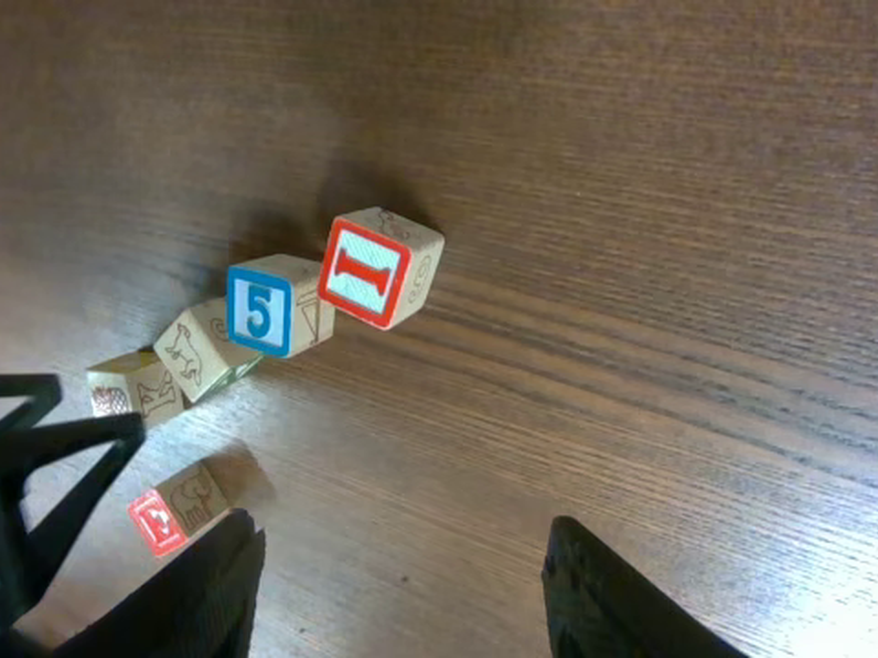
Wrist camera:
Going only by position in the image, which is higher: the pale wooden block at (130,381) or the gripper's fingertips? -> The pale wooden block at (130,381).
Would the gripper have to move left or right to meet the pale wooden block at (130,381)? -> Left.
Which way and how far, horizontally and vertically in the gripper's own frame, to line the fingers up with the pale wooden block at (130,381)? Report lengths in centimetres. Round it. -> 12 cm to the left, 6 cm down.
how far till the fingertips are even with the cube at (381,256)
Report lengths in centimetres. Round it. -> 11 cm.
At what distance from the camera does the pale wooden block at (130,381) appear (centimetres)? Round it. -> 27 cm.
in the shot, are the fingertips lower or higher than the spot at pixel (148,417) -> Lower.
